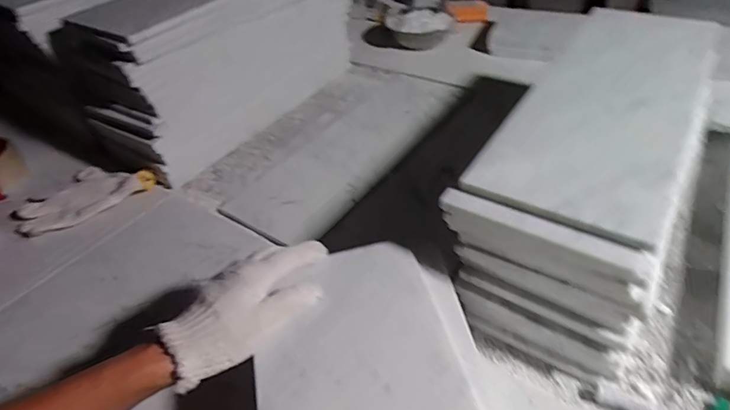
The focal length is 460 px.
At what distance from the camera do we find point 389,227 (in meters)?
0.66

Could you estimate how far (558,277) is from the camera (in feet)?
1.21

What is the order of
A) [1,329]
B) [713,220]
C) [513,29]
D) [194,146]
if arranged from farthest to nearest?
1. [513,29]
2. [194,146]
3. [713,220]
4. [1,329]

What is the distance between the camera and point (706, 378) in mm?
421

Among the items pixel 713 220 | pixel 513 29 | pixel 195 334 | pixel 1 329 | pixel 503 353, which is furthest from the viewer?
pixel 513 29

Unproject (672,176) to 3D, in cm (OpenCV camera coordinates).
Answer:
(25.9, -2.4, 38.6)

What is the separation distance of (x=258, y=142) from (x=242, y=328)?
0.49m

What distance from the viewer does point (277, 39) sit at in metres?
0.78

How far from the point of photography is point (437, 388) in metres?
0.33

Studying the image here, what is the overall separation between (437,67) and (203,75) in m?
0.52

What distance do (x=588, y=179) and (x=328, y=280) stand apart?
0.773 ft

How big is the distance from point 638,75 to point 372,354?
0.42 meters

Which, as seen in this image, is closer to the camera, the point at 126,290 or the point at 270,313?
the point at 270,313

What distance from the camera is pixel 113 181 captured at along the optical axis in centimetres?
65.7

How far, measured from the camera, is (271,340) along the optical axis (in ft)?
1.16

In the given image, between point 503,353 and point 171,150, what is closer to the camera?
point 503,353

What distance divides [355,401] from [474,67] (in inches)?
31.83

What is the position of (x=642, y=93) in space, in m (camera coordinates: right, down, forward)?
(0.287, -0.115, 0.475)

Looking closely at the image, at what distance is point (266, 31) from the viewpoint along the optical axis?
0.75 m

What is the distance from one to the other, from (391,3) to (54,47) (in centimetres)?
78.8

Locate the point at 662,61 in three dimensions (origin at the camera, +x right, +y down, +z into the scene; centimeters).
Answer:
(34.4, -16.7, 53.2)

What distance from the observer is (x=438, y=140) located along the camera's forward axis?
0.74m
